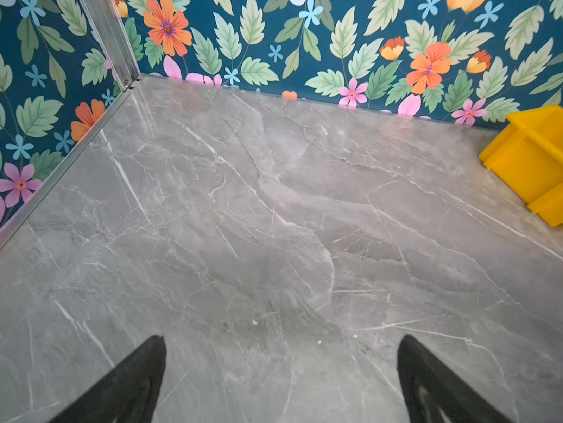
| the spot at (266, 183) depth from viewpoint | 35.5 cm |
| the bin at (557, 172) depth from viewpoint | 32.6 cm |
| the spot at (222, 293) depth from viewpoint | 26.5 cm |
